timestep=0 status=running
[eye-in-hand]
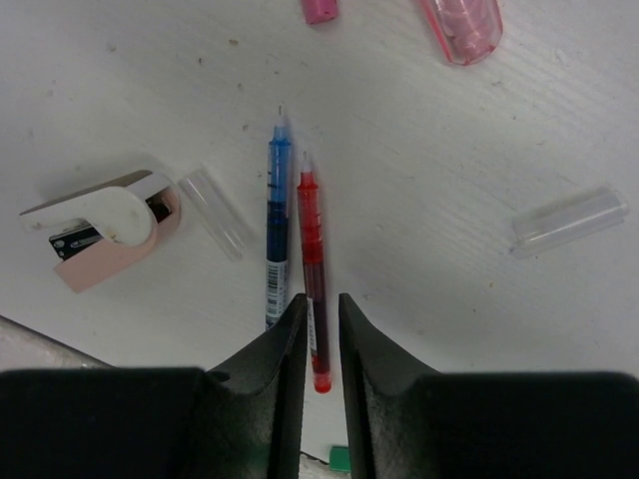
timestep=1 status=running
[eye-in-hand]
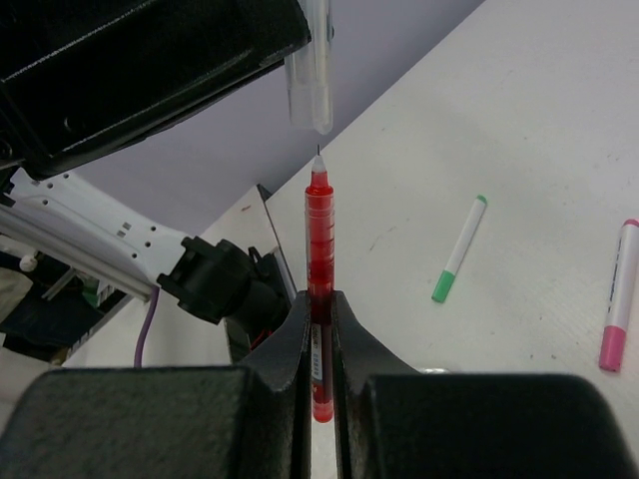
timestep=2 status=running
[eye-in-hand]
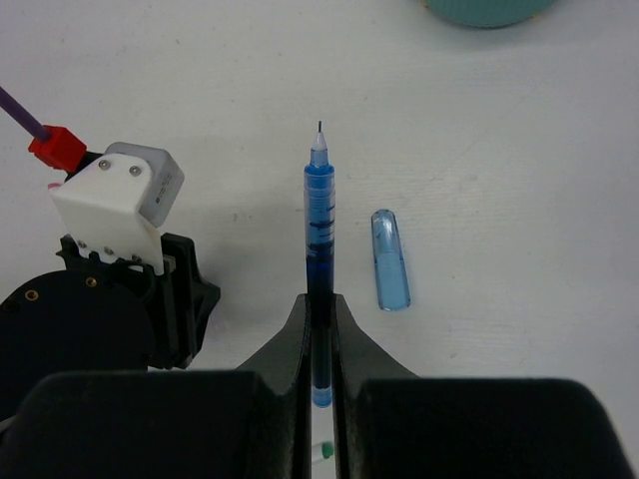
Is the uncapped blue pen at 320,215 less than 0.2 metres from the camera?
yep
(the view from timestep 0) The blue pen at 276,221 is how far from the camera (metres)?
0.170
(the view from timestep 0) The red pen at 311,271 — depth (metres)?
0.178
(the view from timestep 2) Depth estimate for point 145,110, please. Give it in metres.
0.388
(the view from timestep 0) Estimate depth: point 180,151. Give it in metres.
0.169
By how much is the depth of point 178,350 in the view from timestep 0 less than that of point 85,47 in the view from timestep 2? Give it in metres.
0.190
